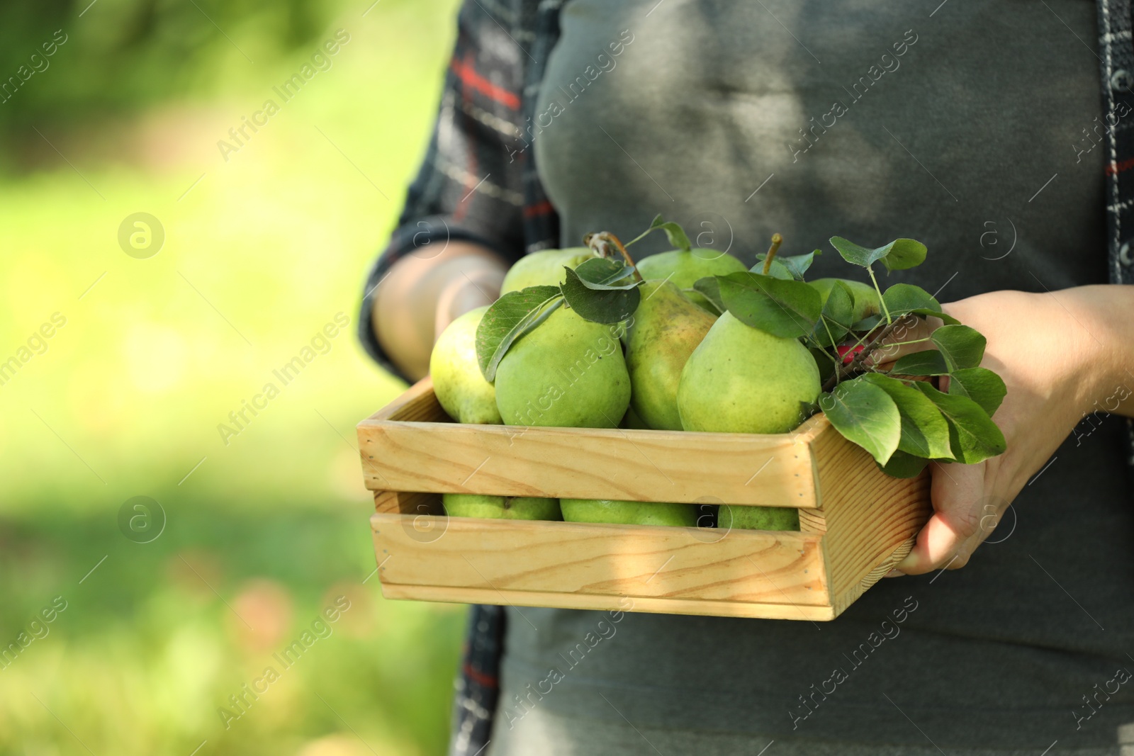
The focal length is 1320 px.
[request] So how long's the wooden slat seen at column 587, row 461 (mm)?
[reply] approximately 242 mm
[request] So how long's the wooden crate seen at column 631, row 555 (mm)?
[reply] approximately 292 mm
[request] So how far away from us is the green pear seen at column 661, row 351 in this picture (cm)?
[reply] approximately 75.4 cm
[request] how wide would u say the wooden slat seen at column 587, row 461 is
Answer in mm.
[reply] approximately 35 mm
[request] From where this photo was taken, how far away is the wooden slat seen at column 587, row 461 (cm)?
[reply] approximately 71.1 cm
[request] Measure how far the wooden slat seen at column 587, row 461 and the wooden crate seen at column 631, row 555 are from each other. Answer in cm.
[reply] approximately 5.8 cm
